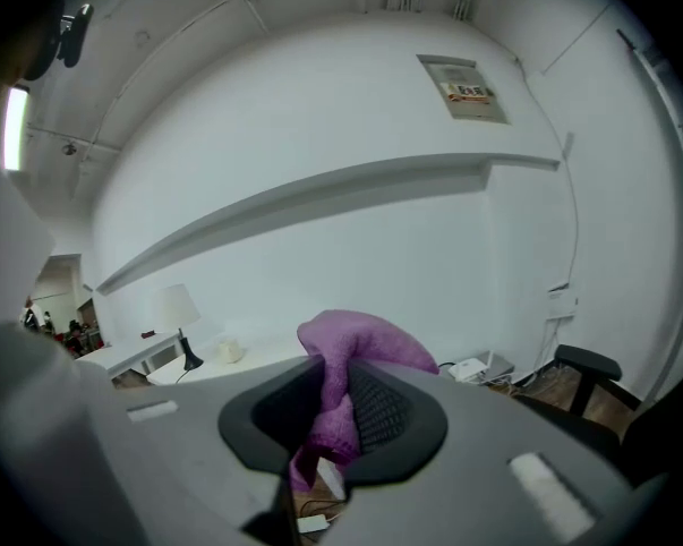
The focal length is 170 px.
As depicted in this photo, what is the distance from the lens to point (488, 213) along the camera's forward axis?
71.7cm

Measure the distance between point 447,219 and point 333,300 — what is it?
71.3cm

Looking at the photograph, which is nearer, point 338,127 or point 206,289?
point 338,127

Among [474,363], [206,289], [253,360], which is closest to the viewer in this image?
[253,360]

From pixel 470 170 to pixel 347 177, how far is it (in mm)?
664

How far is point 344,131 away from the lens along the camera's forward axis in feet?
2.06

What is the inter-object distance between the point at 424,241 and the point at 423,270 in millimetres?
139

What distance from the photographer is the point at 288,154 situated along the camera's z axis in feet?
2.20

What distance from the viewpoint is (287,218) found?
0.85 metres

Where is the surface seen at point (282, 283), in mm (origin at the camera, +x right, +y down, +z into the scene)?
(-321, 59, 897)

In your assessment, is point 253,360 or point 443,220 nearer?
point 253,360

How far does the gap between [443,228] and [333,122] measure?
722 mm

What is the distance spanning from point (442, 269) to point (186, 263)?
164.3cm

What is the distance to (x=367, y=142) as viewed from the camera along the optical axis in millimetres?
622

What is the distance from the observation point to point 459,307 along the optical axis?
31.24 inches

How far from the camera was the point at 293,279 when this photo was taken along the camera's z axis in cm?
88.4

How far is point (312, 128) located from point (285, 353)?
0.99m

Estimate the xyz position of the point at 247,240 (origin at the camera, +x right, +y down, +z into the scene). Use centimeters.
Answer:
(-54.2, -18.8, 89.9)

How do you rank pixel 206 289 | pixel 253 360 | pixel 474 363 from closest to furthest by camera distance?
pixel 253 360
pixel 474 363
pixel 206 289

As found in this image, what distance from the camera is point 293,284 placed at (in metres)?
0.89

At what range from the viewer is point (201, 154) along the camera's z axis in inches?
28.62

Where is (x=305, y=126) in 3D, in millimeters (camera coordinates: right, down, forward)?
(-168, -693, 647)

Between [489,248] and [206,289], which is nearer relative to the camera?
[489,248]
